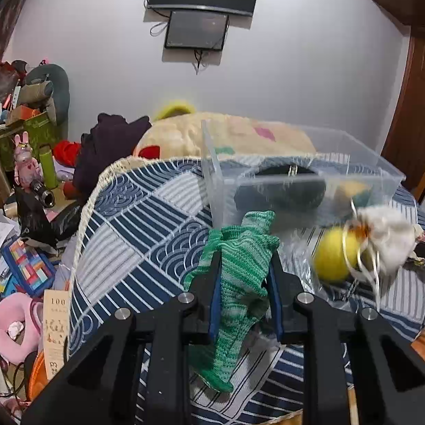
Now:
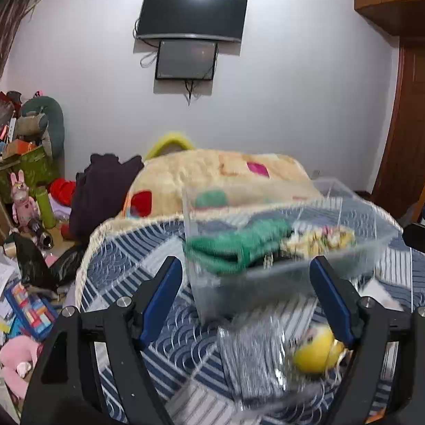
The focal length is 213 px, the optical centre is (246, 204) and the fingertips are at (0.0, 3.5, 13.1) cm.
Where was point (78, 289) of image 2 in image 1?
[83, 222]
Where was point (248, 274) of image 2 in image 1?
[273, 178]
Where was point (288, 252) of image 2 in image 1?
[309, 170]
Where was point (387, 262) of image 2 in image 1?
[394, 209]
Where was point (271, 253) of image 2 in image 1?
[296, 165]
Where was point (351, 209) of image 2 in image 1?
[358, 164]
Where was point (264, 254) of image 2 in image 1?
[290, 165]
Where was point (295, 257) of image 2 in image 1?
[316, 174]
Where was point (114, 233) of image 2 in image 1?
[126, 169]
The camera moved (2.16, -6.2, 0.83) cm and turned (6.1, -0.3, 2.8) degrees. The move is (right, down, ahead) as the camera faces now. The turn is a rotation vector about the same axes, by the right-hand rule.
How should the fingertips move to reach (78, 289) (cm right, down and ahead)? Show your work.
Same point in image 1: (83, 222)
Lens distortion: too large to triangulate
Estimated depth ≈ 21.1 cm
Right of the camera ≈ -23.8 cm
Down from the camera ≈ 12.0 cm
Offset = (right, down, depth) − fingertips = (-23.8, 12.0, 21.1) − (0.0, 3.5, 13.1) = (-23.8, 8.5, 8.0) cm
Is that point where the fingertips would close? no
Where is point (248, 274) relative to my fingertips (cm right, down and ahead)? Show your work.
Same point in image 1: (273, 178)
Lens distortion: small
Without the rotation = (273, 178) rotated by (-6.1, 0.3, -2.8) degrees = (273, 199)
Shift in y = 199 − 274 = -75 px
Pixels from centre = 199 − 204 = -5 px
Depth = (focal length × move down − pixels from centre × move ahead) / shift = (213 × (-6.2) − (-5) × 0.83) / (-75) = (-1320.6 − (-4.15)) / (-75) = -1316.45 / (-75) = 17.6 cm
Right of the camera ≈ 0.2 cm
Down from the camera ≈ 6.1 cm
Offset = (right, down, depth) − fingertips = (0.2, 6.1, 17.6) − (0.0, 3.5, 13.1) = (0.2, 2.6, 4.5) cm
Is that point where the fingertips would close? no
